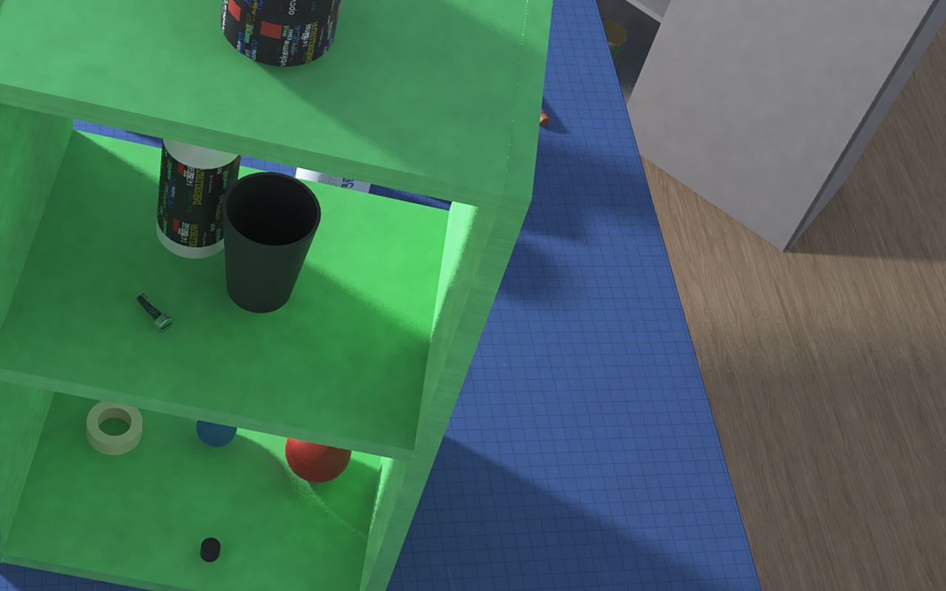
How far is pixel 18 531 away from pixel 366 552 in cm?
32.3

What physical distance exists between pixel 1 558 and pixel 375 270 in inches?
17.94

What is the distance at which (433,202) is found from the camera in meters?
1.789

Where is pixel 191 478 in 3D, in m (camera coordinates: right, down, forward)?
(-0.272, 0.177, 1.496)

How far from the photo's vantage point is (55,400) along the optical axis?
4.973 ft

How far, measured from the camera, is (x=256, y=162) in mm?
1769

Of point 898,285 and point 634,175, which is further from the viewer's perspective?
point 898,285

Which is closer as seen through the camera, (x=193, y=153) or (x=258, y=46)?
(x=258, y=46)

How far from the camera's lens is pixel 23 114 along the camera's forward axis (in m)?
1.100

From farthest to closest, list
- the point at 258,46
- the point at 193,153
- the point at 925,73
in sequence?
the point at 925,73, the point at 193,153, the point at 258,46

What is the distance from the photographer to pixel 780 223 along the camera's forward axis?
10.094ft

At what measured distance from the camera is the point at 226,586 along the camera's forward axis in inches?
56.61

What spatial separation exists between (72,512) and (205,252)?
1.128ft

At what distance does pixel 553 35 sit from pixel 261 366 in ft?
3.005

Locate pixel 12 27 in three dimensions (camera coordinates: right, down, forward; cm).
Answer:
(-28.2, -16.4, 94.7)

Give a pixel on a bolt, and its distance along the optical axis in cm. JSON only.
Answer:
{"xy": [159, 318], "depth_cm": 120.3}

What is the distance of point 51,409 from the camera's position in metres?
1.509

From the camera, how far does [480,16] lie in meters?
1.039

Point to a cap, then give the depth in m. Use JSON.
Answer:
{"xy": [210, 549], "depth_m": 1.440}
